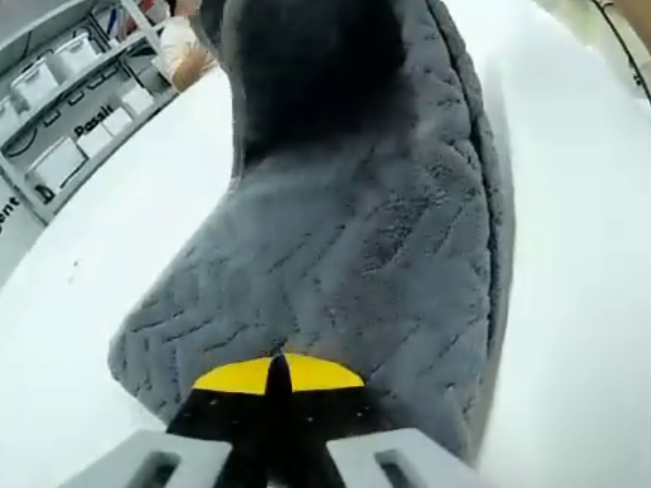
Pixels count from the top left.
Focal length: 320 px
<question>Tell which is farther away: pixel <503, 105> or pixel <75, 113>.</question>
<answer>pixel <75, 113></answer>
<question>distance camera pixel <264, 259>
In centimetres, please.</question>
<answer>roughly 14.6 cm</answer>
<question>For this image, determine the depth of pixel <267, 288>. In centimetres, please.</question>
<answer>roughly 13.8 cm</answer>
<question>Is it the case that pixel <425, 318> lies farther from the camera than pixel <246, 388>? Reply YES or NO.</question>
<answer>YES</answer>
